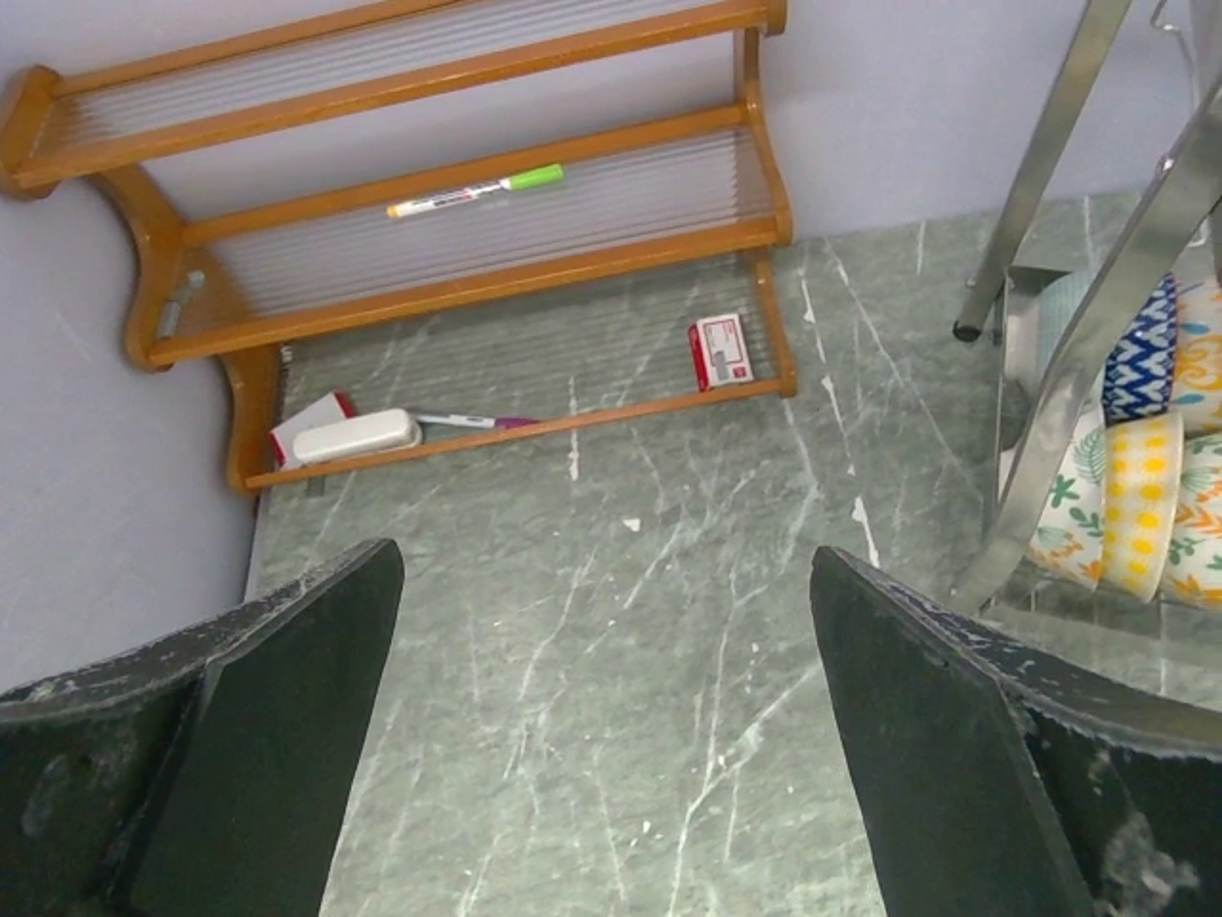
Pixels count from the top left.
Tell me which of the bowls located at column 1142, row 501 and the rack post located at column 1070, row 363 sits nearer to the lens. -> The rack post is closest.
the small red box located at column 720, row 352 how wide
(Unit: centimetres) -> About 4.5 cm, judging by the image.
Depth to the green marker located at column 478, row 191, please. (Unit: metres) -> Its depth is about 0.589 m.
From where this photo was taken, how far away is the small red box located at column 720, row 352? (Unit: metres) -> Approximately 0.641 m.
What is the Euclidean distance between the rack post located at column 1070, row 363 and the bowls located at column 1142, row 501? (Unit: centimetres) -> Straight line: 14.2 cm.
